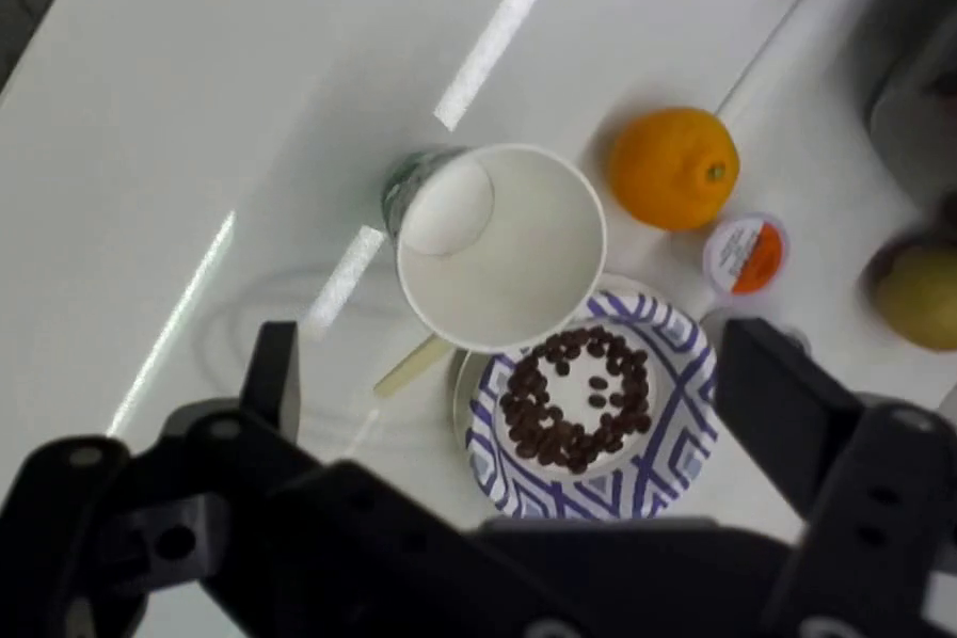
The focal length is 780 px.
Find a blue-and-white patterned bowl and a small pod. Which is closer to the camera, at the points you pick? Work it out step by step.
Blue-and-white patterned bowl: at (673, 382), depth ≈ 46.1 cm
Small pod: at (746, 255), depth ≈ 40.7 cm
Compare the depths: 40.7 < 46.1
Closer: small pod
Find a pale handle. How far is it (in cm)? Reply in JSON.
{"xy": [415, 365], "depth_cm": 44.7}
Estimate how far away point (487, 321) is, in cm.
34.5
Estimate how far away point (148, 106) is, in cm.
38.9
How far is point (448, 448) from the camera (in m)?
0.467
